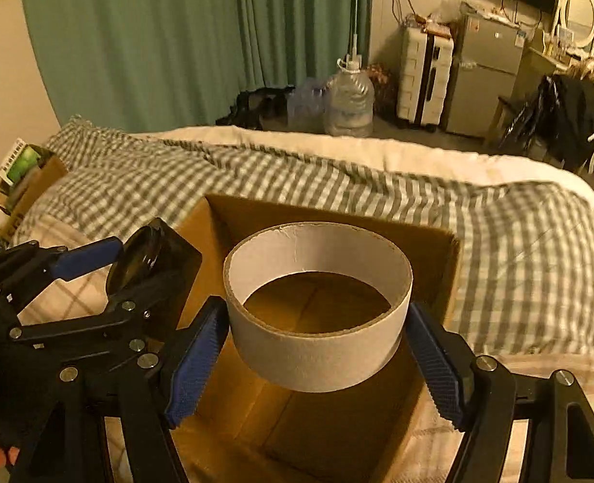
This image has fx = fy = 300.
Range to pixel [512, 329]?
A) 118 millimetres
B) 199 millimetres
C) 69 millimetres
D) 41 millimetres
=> B)
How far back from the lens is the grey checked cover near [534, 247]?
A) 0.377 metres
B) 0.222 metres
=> B)
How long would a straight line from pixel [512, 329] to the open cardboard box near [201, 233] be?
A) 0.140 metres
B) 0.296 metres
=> B)
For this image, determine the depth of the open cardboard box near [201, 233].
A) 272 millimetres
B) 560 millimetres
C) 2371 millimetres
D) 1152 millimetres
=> A)
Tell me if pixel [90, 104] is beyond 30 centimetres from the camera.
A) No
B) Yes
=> B)
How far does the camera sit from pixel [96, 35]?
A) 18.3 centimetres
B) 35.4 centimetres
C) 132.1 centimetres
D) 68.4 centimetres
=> D)
